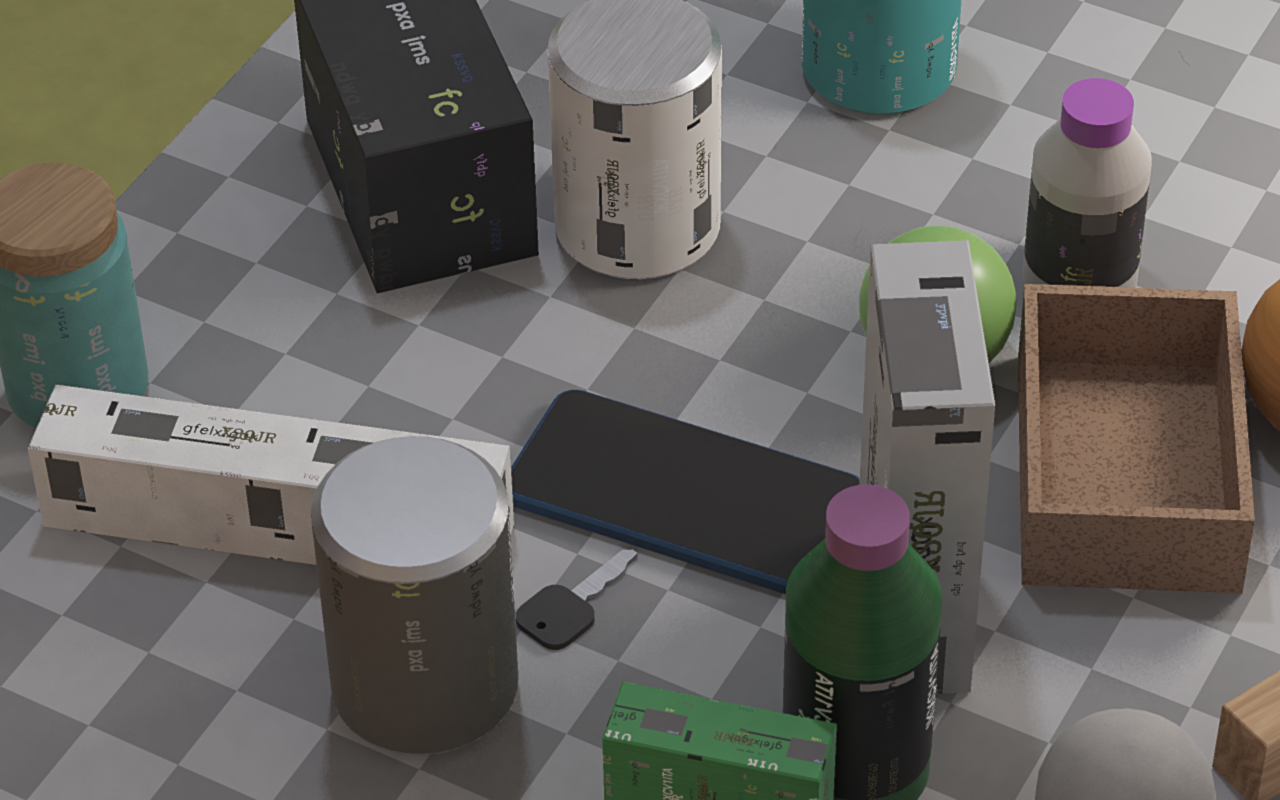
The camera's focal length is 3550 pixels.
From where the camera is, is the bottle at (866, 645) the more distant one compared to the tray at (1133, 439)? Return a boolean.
false
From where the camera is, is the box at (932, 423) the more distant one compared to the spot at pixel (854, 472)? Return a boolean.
false
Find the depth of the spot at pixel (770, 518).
146 centimeters
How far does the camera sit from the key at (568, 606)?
143 centimeters
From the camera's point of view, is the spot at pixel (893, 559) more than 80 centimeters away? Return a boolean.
true
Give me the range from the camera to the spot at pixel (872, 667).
129 centimeters
